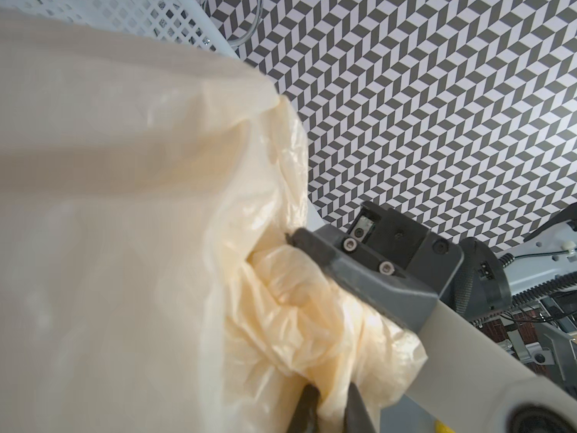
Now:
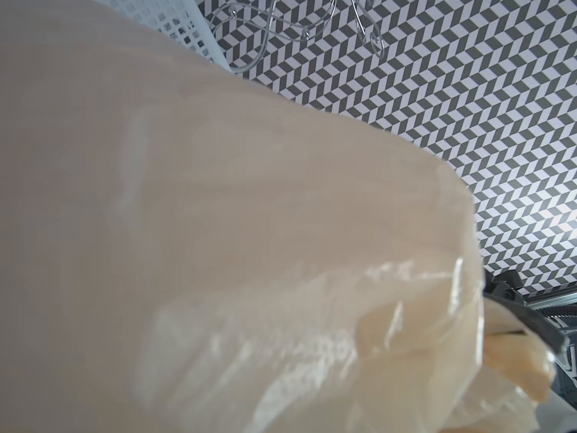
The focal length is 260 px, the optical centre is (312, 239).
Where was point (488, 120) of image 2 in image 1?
[545, 24]
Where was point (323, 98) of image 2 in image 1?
[335, 49]
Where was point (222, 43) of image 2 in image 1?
[218, 15]
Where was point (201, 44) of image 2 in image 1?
[192, 23]
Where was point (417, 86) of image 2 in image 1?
[446, 4]
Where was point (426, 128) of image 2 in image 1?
[462, 55]
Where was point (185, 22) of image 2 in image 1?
[171, 3]
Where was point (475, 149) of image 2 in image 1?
[528, 66]
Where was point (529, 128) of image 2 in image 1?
out of view
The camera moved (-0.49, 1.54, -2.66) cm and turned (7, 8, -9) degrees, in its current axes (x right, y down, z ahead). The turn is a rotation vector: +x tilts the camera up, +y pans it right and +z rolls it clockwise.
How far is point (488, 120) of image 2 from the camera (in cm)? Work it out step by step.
Match in image 1: (545, 24)
Lens distortion: small, but non-square pixels can throw off triangulation
Depth by eye ≈ 59.3 cm
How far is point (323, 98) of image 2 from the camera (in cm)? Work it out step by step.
Match in image 1: (335, 49)
Lens distortion: small, but non-square pixels can throw off triangulation
Depth by eye ≈ 62.1 cm
